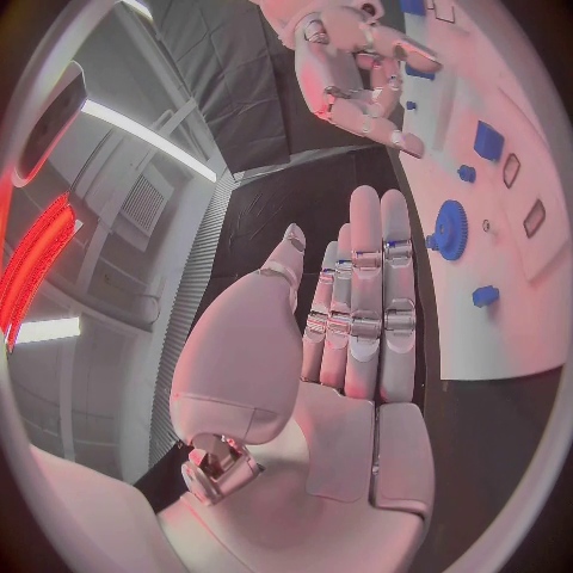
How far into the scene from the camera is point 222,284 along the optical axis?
1.008m

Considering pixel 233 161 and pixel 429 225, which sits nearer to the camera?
pixel 429 225

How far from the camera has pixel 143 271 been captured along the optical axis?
1.351 meters

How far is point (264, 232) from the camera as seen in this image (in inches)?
39.43

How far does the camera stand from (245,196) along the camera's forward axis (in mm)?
1253

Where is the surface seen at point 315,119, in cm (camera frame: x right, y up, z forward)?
(20.5, 101.7, 95.0)

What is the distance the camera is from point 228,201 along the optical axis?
1355 mm

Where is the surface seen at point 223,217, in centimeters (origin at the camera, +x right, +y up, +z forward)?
(-56.0, 49.6, 128.4)

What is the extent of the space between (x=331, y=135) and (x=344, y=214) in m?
0.693

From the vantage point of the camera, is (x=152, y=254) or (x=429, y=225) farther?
(x=152, y=254)

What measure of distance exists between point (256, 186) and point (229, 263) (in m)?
0.589

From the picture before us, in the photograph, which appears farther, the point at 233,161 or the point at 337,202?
the point at 233,161

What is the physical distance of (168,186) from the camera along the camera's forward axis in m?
1.649

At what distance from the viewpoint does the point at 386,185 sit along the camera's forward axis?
0.728 m

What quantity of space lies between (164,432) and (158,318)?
806mm

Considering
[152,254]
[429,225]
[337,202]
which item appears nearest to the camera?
[429,225]

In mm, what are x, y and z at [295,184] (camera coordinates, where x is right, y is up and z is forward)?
(49, 588, 1041)

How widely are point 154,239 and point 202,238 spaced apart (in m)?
0.797

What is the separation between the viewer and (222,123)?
0.954m

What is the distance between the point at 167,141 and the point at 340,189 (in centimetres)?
164.3

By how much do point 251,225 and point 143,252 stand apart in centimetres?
140.2

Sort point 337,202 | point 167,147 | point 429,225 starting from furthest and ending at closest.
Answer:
point 167,147
point 337,202
point 429,225

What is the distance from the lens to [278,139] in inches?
41.17
